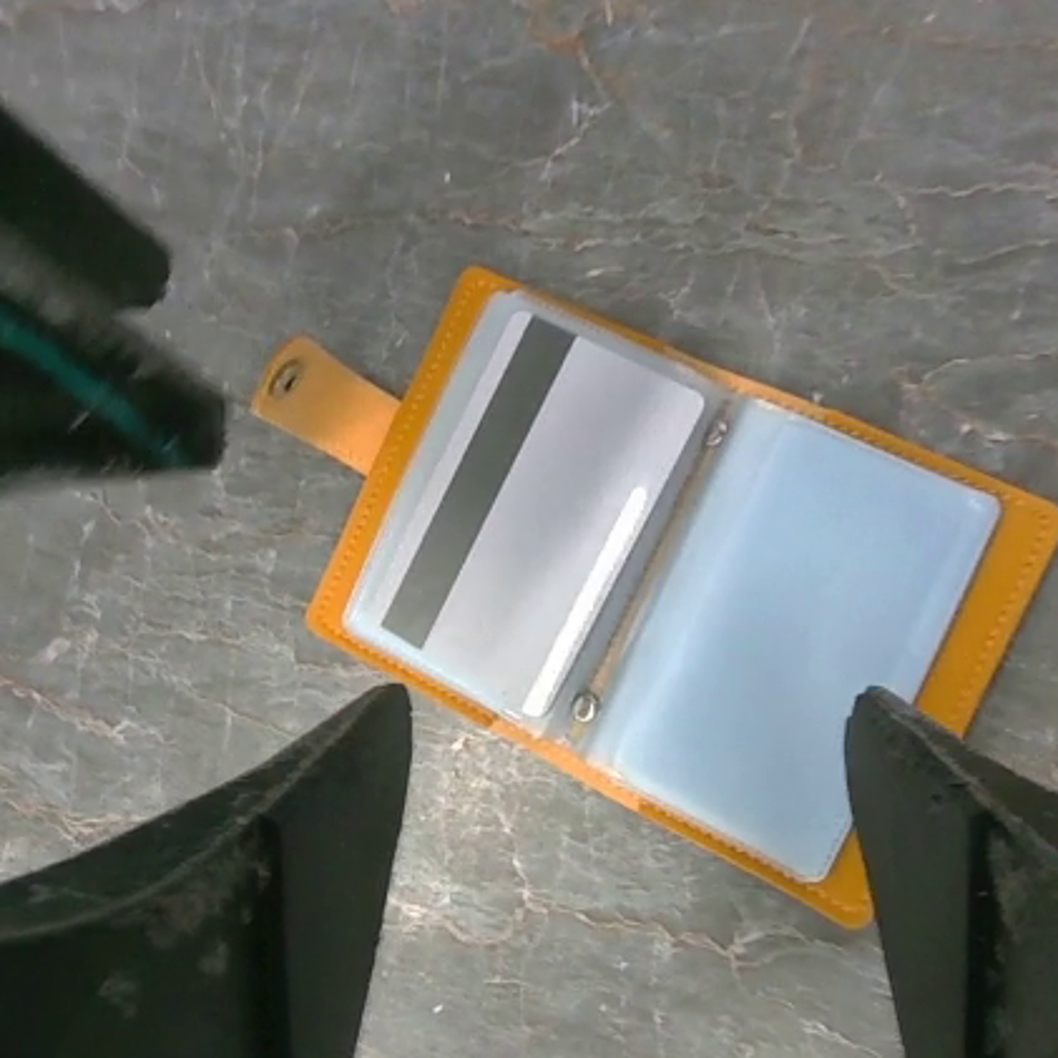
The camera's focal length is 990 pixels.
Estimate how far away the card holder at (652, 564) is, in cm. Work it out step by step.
Real size ≈ 19.7 cm
Edge pixels: (267, 374), (966, 723)
Size in pixels = √((966 - 267)² + (723 - 374)²) = 781 px
Depth = focal length · real size / size in pixels = 990 · 19.7 / 781 = 25.0 cm
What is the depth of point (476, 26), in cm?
25.9
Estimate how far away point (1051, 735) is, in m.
0.22
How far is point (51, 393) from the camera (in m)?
0.13
